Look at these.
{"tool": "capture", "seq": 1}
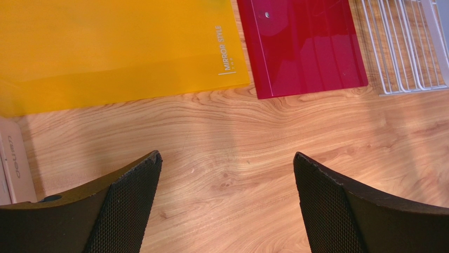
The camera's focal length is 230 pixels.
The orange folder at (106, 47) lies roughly 16.6cm from the fingertips.
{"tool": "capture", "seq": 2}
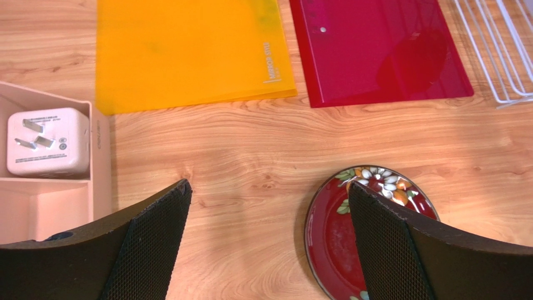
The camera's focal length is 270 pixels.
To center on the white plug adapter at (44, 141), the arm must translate left.
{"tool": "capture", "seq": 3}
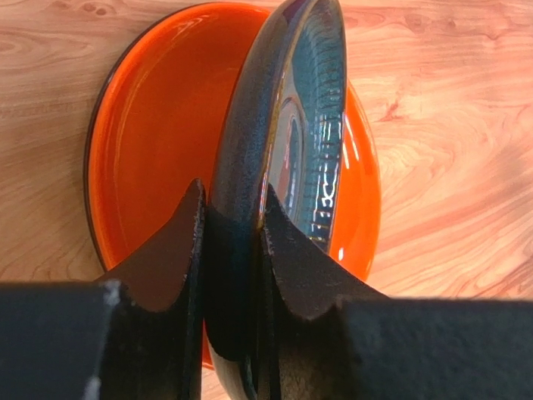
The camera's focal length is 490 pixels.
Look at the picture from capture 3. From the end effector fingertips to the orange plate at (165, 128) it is 6.0cm.
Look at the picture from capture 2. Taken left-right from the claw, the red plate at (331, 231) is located 6.7cm right.
